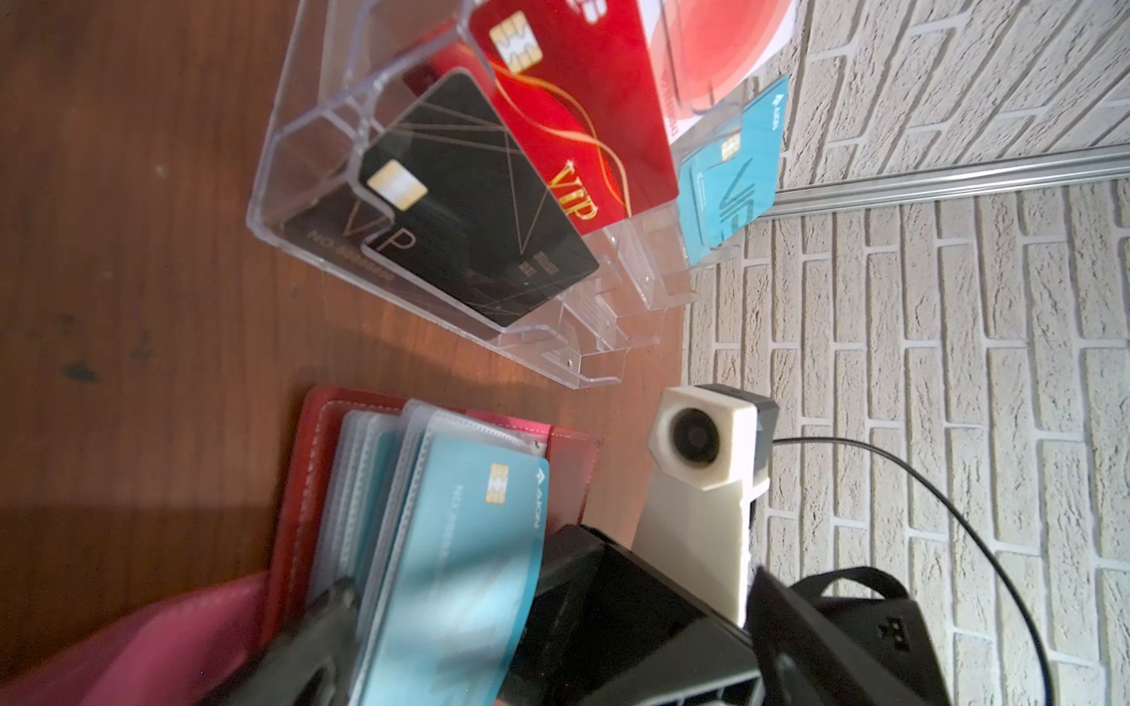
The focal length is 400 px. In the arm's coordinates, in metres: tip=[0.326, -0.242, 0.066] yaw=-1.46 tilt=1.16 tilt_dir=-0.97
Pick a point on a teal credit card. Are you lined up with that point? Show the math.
Teal credit card: at (461, 596)
Going straight down, the gripper lands at: (373, 547)
Gap right in the image ≈ -0.003 m
Gap up in the image ≈ -0.004 m
Image right, in the arm's axes = (cos(yaw), sin(yaw)) = (cos(-1.46), sin(-1.46)) = (0.111, -0.994)
Image up, in the arm's axes = (-sin(yaw), cos(yaw)) = (0.994, 0.111)
Move = gap right × image right + gap up × image up = -0.003 × (0.111, -0.994) + (-0.004) × (0.994, 0.111) = (-0.004, 0.003) m
New position = tip + move = (0.326, -0.242) + (-0.004, 0.003) = (0.322, -0.239) m
Length of the move = √((-0.004)² + 0.003²) = 0.005 m
Lined up (within 0.02 m)? 0.005 < 0.02, so yes
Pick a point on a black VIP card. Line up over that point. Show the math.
Black VIP card: at (480, 233)
Going straight down, the gripper lands at: (373, 547)
Gap right in the image ≈ 0.010 m
Gap up in the image ≈ 0.086 m
Image right, in the arm's axes = (cos(yaw), sin(yaw)) = (cos(-1.46), sin(-1.46)) = (0.111, -0.994)
Image up, in the arm's axes = (-sin(yaw), cos(yaw)) = (0.994, 0.111)
Move = gap right × image right + gap up × image up = 0.010 × (0.111, -0.994) + 0.086 × (0.994, 0.111) = (0.087, 0.000) m
New position = tip + move = (0.326, -0.242) + (0.087, 0.000) = (0.413, -0.242) m
Length of the move = √(0.087² + 0.000²) = 0.087 m
Lined up before the move (within 0.02 m)? 0.087 ≥ 0.02, so no
